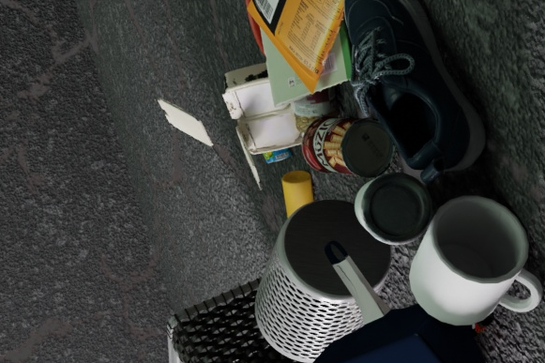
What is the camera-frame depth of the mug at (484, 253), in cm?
80.6
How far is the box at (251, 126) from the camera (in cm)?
113.8
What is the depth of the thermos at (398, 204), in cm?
88.1
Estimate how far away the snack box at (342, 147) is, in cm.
102.3
